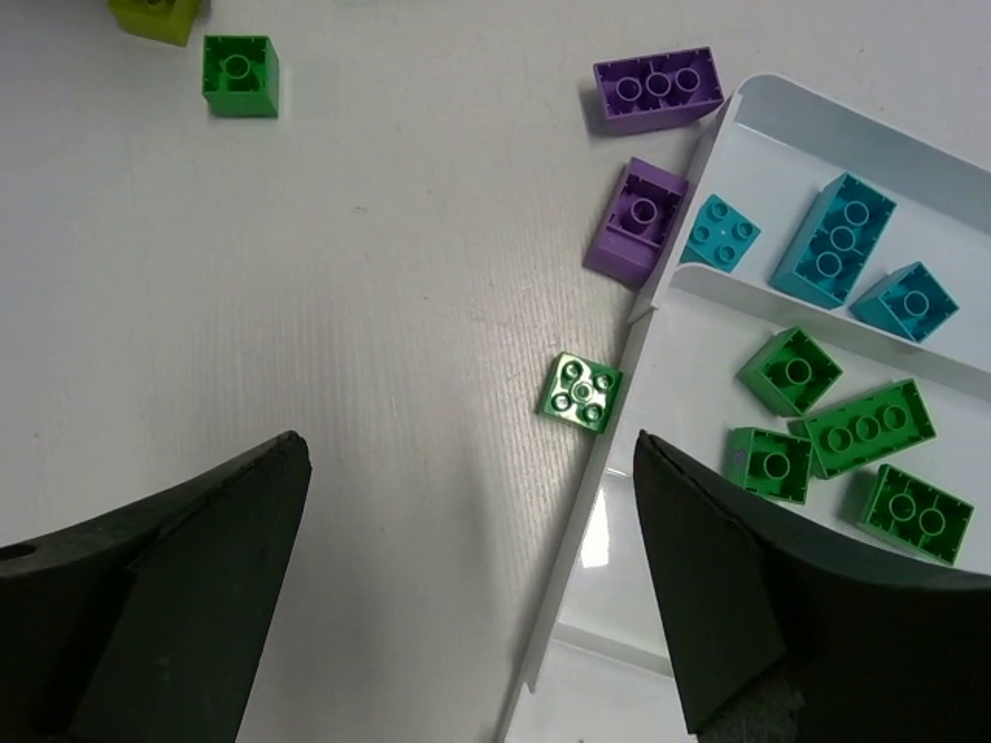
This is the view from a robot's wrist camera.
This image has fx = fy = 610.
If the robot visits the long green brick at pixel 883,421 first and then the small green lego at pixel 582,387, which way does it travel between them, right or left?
left
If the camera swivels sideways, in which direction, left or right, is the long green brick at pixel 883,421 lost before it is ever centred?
left
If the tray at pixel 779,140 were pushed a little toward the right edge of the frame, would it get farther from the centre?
yes
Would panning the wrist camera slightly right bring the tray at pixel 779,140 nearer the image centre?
yes
